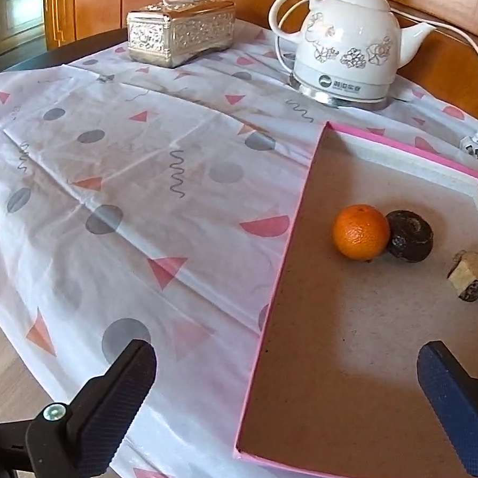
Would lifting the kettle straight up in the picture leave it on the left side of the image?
no

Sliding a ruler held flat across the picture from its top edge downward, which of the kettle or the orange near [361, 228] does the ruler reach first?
the kettle

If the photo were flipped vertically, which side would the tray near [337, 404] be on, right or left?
right

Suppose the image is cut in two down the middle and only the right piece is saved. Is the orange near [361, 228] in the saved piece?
yes

